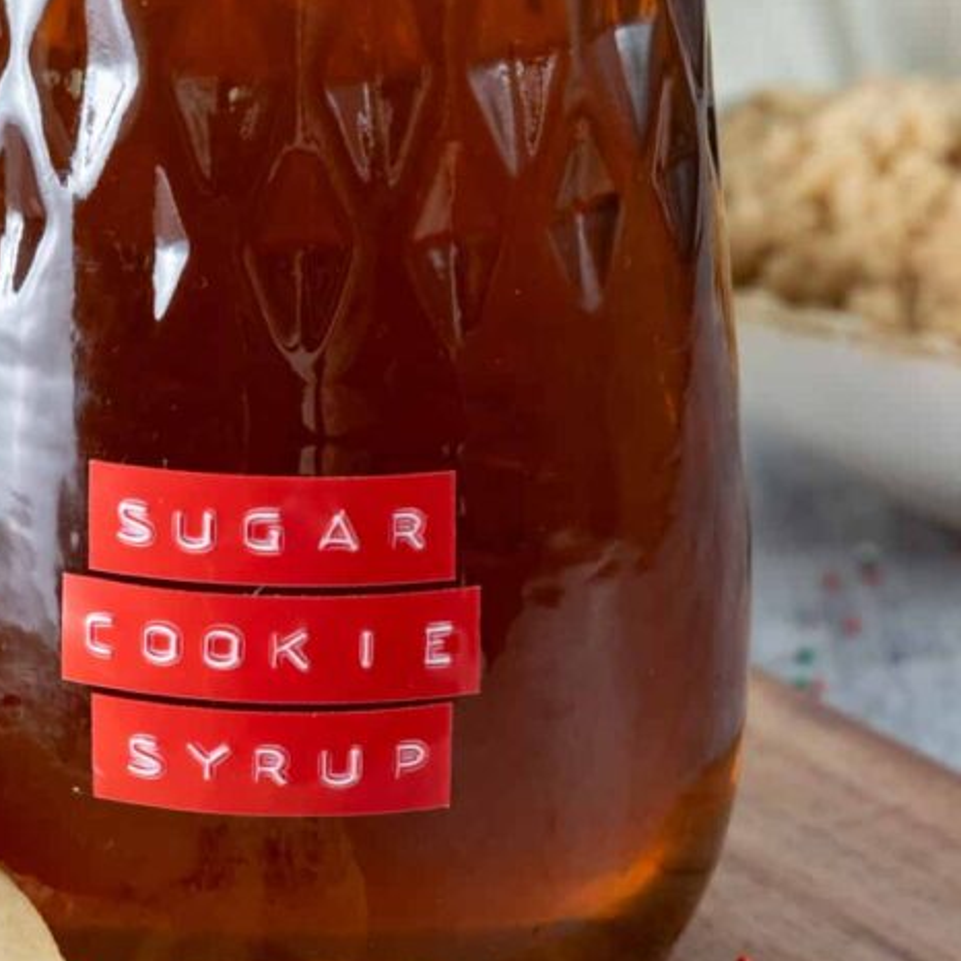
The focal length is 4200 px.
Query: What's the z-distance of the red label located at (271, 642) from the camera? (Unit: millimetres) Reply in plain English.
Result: The red label located at (271, 642) lies at roughly 343 millimetres from the camera.
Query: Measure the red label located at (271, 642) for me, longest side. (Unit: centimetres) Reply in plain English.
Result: Physically, the red label located at (271, 642) is about 3.4 centimetres in length.
